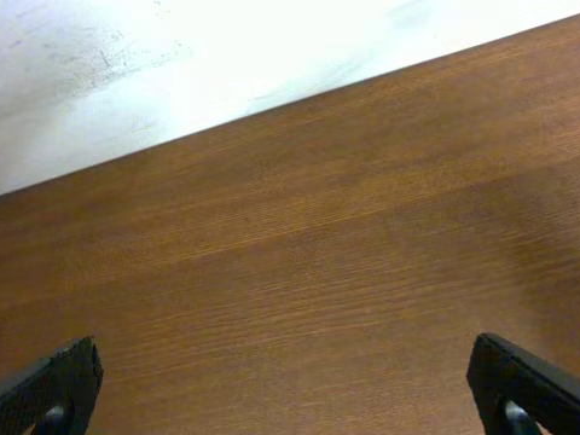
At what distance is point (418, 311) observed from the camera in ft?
1.173

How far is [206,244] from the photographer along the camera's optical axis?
42.1 centimetres

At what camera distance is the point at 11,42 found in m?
0.306

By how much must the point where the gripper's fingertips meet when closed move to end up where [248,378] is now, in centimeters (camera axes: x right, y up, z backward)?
(-3.8, -12.0, -27.8)

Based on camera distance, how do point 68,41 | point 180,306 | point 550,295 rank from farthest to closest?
1. point 180,306
2. point 550,295
3. point 68,41

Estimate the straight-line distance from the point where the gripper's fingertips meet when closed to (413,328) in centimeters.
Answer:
29.1

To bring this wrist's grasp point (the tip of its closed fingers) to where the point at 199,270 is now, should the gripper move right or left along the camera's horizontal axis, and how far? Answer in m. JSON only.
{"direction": "left", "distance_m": 0.094}

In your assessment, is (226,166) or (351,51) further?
(226,166)

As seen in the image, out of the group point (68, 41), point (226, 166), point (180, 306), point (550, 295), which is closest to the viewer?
point (68, 41)

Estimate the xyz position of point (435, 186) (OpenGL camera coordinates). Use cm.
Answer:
(14.3, 3.0, -38.5)

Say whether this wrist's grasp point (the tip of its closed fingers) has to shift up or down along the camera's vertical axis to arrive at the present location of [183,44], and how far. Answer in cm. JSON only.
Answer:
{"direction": "up", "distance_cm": 18.4}

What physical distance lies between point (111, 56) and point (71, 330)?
0.292m

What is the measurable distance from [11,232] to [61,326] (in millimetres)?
147

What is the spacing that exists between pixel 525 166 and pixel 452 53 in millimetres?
145

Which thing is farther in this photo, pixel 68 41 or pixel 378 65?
pixel 378 65

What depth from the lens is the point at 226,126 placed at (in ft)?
1.496

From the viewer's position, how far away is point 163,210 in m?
0.444

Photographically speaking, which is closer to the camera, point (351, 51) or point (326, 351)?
point (326, 351)

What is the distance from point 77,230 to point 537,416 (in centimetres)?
49.1

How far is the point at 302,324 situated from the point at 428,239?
0.474 ft

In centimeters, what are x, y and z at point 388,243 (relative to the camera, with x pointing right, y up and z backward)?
(9.5, -2.5, -38.0)

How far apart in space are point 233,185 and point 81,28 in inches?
7.84

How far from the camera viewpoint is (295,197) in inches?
16.28

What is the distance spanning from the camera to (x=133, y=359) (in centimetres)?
40.3

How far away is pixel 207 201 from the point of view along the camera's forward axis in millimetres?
435

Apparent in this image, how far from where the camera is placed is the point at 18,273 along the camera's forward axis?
46.3cm

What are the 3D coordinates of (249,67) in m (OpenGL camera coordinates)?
(-0.039, 0.146, -0.381)
